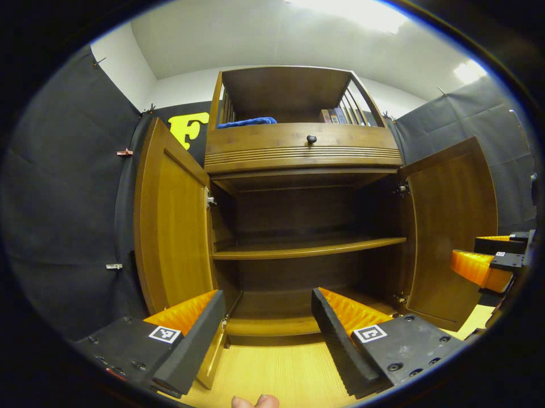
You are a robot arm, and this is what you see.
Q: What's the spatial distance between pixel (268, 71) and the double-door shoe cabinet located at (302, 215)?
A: 73.4 cm
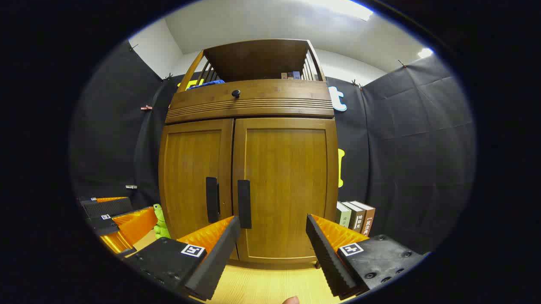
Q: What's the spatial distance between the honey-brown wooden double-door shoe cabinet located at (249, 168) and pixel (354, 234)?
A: 29.1 cm
